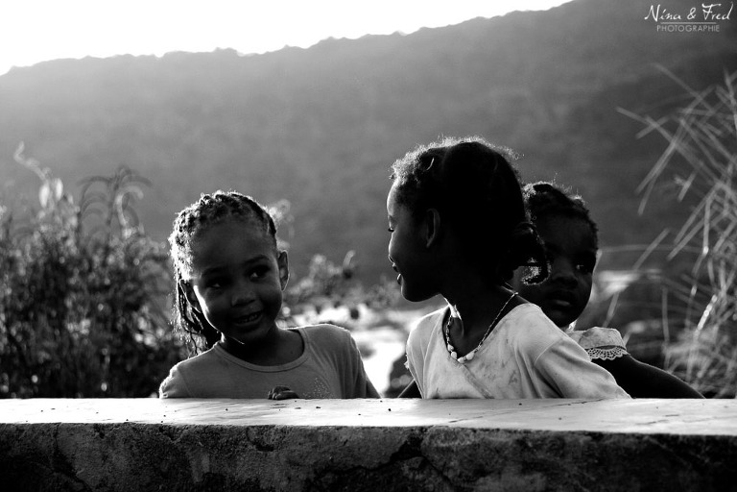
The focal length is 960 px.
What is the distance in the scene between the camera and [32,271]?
5051 millimetres

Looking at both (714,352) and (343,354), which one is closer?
(343,354)

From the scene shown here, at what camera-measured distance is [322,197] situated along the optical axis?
48.9 ft

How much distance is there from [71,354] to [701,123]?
3315 mm

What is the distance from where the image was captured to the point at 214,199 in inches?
127

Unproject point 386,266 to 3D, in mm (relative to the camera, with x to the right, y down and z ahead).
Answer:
(232, 269, 12477)

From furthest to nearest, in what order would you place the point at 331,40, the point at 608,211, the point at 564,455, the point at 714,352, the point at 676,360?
1. the point at 331,40
2. the point at 608,211
3. the point at 676,360
4. the point at 714,352
5. the point at 564,455

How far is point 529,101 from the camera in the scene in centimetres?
1480

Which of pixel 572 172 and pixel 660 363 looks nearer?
pixel 660 363

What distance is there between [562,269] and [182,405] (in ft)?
3.85

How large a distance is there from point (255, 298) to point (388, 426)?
1386mm

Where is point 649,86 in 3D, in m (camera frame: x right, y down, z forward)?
(3.91, -2.22, 13.30)

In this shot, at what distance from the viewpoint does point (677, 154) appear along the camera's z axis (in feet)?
31.0

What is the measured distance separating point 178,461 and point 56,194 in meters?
3.63

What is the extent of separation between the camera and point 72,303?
16.7 feet

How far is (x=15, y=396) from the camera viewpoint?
198 inches

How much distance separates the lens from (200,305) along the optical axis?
320 cm

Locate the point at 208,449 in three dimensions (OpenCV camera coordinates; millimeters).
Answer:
(-325, 413, 1942)

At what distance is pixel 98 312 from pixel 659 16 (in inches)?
148

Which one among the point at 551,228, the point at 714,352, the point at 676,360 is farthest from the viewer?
the point at 676,360

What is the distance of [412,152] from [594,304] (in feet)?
17.3

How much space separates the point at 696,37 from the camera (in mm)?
10102

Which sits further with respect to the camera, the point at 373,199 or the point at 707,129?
the point at 373,199
